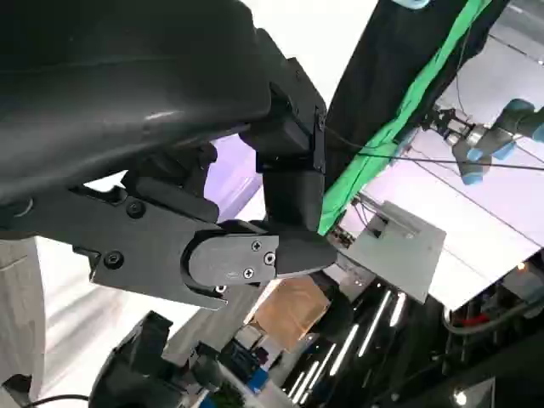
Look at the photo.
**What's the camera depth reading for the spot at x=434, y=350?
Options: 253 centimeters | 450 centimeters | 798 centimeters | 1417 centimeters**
450 centimeters

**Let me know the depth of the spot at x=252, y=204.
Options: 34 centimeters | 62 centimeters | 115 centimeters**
62 centimeters

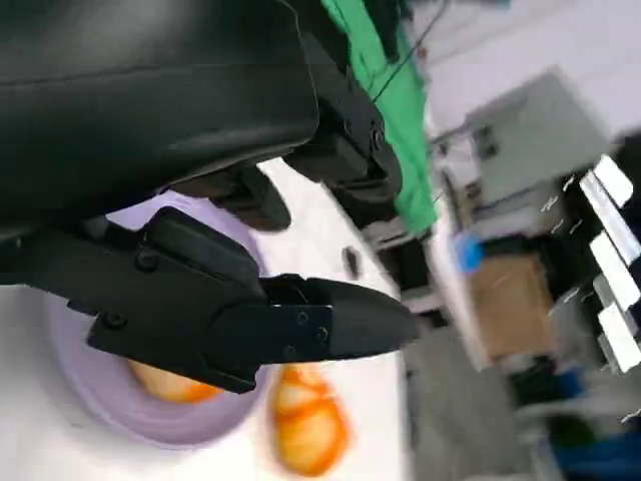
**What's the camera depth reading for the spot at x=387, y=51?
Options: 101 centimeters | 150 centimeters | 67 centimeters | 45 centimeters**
101 centimeters

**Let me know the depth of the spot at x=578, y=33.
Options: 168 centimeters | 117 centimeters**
168 centimeters

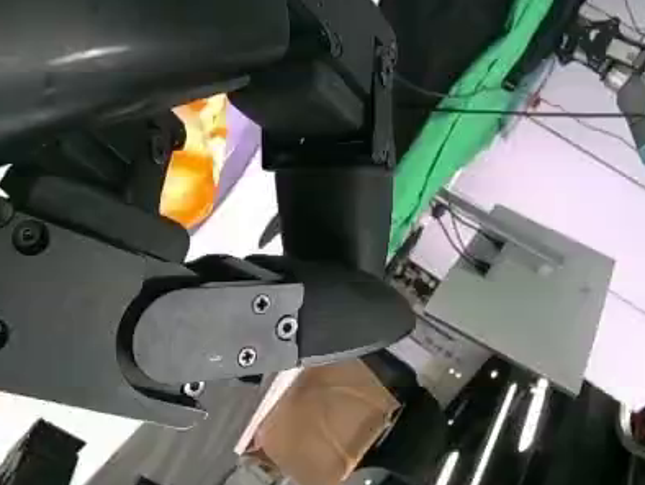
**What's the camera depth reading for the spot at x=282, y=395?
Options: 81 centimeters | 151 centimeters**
151 centimeters

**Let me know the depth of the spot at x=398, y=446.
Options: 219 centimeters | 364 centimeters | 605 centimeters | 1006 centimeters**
219 centimeters

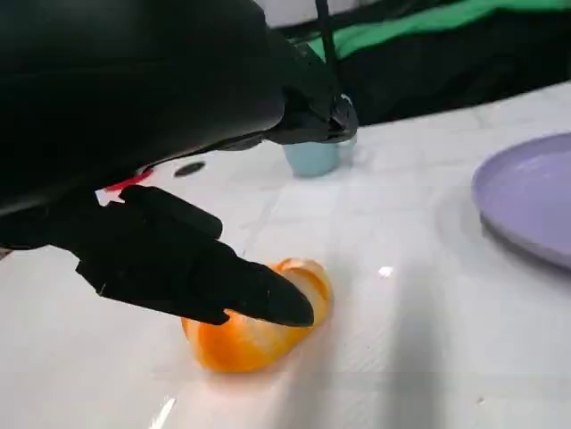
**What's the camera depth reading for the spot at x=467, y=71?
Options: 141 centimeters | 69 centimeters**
69 centimeters

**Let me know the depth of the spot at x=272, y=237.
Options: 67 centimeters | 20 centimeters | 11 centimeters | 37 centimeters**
37 centimeters

